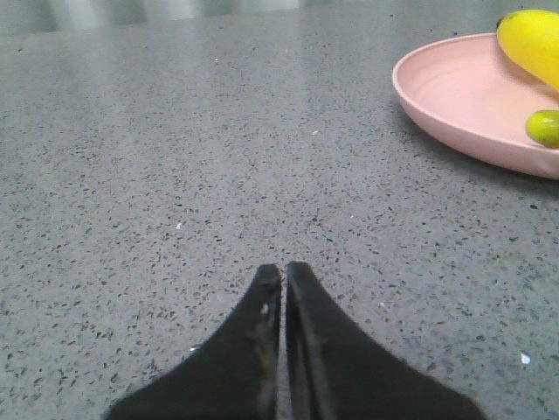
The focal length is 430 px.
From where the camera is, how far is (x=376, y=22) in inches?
20.56

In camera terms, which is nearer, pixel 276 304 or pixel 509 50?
pixel 276 304

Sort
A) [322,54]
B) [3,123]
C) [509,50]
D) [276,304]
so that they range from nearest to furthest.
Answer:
[276,304], [509,50], [3,123], [322,54]

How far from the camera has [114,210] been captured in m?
0.24

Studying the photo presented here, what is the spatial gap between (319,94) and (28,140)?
22.2cm

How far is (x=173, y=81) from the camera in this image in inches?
15.87

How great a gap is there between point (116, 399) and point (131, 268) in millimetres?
64

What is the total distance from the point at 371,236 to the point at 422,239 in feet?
0.07

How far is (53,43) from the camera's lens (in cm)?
55.8

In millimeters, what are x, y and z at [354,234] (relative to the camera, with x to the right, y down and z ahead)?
(35, 20, 204)

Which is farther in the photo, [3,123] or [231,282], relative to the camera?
[3,123]

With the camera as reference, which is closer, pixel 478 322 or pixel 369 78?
pixel 478 322

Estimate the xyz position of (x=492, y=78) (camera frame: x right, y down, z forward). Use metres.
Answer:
(0.162, -0.087, 0.332)

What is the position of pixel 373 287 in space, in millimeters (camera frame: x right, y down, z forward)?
(38, 39, 176)

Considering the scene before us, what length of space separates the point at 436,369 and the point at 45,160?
0.875ft

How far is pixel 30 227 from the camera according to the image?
0.751 feet

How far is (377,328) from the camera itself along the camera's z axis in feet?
0.53

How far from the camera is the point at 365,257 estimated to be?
191 mm

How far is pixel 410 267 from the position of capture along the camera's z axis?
18.4 cm

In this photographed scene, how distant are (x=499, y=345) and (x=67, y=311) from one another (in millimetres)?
165

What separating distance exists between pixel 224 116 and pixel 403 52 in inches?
8.04

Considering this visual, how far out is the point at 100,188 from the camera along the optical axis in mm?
256

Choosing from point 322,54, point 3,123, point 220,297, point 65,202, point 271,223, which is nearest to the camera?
point 220,297
